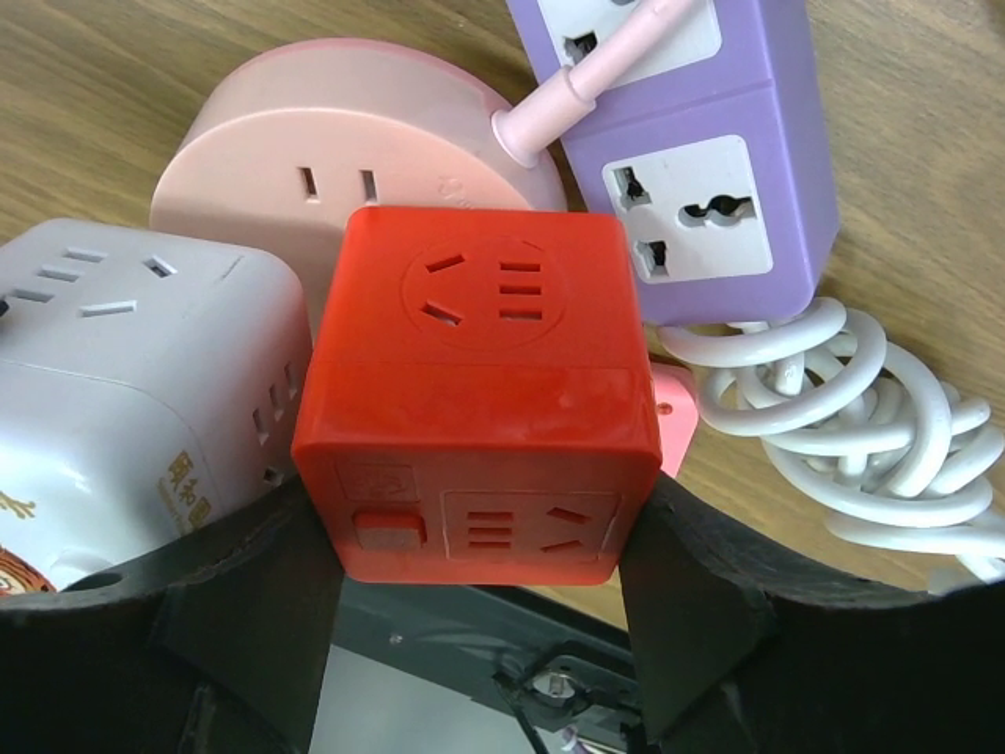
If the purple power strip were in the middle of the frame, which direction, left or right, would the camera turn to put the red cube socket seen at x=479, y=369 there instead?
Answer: Left.
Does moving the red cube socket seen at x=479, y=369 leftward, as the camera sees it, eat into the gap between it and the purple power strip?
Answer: No.
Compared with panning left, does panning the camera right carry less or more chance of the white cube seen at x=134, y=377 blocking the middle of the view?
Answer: Less.
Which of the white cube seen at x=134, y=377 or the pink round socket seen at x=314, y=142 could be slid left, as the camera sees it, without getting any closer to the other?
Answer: The white cube.
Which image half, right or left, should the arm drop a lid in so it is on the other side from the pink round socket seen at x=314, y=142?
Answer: Right.
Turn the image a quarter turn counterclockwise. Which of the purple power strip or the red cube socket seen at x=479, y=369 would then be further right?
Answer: The red cube socket.
